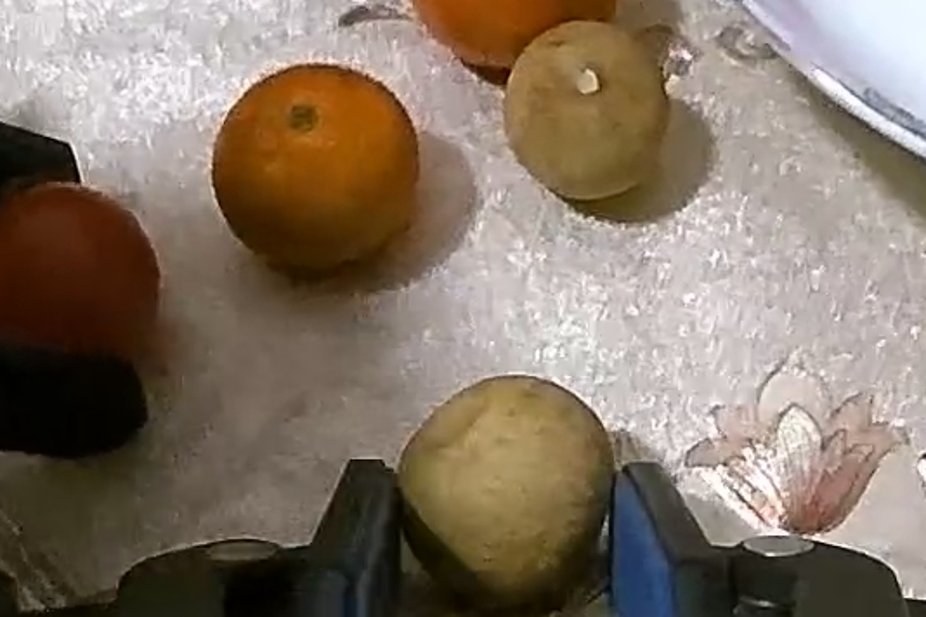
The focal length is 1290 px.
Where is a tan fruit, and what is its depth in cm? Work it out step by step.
Location: (508, 460)
Edges: (506, 376), (506, 609)
Size in pixels = 609 - 376 = 233 px
Physical size: about 2.7 cm
Depth = focal length * physical size / size in pixels = 1290 * 2.7 / 233 = 14.9 cm
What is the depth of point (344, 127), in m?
0.183
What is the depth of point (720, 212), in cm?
19.9
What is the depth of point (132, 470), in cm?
18.0
